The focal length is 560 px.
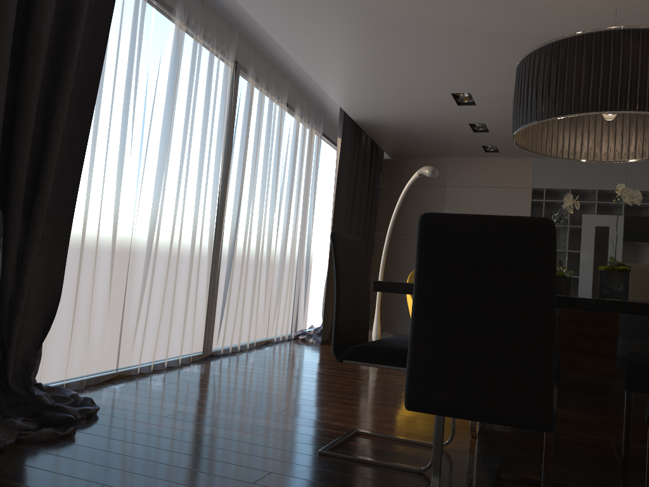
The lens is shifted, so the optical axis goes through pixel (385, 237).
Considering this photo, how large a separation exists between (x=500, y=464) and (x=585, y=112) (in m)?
1.43

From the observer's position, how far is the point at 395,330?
25.7 ft

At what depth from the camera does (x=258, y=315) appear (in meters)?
5.38

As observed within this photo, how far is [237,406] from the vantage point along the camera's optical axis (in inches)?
121

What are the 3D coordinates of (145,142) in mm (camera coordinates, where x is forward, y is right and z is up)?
(3559, -1534, 606)

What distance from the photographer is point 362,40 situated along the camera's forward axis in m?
4.13

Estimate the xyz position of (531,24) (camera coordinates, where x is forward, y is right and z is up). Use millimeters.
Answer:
(3657, 957, 1400)

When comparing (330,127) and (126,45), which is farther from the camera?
(330,127)

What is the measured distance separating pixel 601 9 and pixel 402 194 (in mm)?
2557

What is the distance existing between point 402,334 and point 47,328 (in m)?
5.51

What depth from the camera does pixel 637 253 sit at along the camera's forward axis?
721 cm

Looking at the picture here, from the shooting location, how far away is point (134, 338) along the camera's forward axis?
355cm

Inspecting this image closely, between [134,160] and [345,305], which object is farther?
[134,160]

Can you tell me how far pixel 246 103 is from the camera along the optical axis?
15.8 feet

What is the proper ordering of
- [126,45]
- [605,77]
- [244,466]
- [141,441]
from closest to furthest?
[605,77]
[244,466]
[141,441]
[126,45]

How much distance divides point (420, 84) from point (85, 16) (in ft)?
9.34

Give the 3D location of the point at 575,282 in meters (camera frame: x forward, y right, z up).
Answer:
(7.40, 2.51, -0.59)

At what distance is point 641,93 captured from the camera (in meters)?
1.93

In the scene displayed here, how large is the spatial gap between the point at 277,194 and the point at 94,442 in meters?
3.55

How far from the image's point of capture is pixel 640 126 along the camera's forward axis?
2.11 m

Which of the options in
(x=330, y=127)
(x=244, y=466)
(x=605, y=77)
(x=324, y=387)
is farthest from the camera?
(x=330, y=127)

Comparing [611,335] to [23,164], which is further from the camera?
[23,164]

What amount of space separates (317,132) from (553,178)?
3.10 meters
